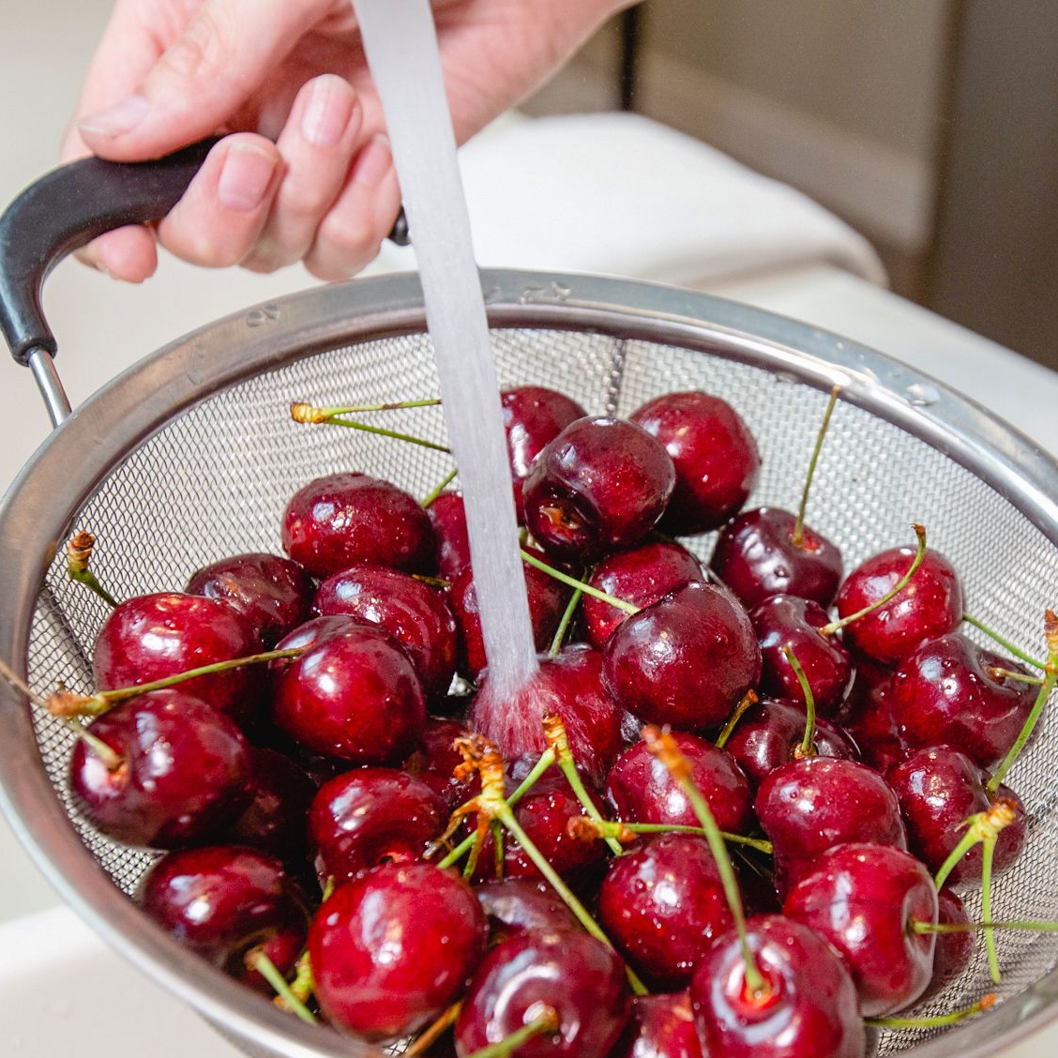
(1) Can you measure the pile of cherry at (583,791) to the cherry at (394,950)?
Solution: 4.4 centimetres or so.
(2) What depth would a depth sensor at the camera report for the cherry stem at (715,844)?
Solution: It's roughly 25.6 centimetres from the lens.
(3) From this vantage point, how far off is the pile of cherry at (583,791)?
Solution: Estimated at 29.1 centimetres.
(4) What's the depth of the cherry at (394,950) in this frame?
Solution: About 25.9 centimetres from the camera.
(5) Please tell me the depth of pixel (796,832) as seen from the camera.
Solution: It's roughly 29.3 centimetres from the lens.
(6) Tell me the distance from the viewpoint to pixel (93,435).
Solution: 31.1 centimetres.
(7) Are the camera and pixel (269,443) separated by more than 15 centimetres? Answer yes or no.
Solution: Yes
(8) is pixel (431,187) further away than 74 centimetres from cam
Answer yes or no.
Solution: No
